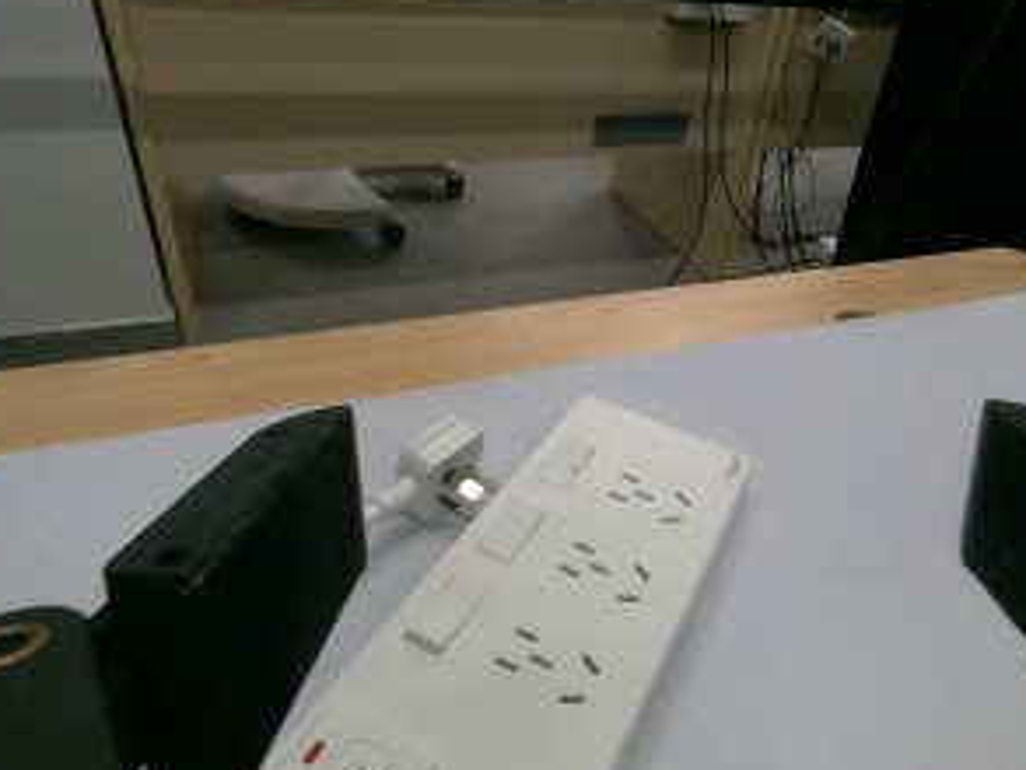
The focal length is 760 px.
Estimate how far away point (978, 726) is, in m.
0.267
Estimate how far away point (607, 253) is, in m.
1.957
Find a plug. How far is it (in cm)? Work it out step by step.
Position in the image: (439, 484)
Edge pixels: (427, 429), (431, 517)
Size in the image = √((431 − 427)² + (517 − 429)²) = 88 px
True size ≈ 3.7 cm
Distance from the camera = focal length × true size ÷ size in the image = 760 × 3.7 ÷ 88 = 32.0 cm
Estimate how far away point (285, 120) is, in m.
1.316
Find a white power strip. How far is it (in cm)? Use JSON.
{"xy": [474, 719], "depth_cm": 22.3}
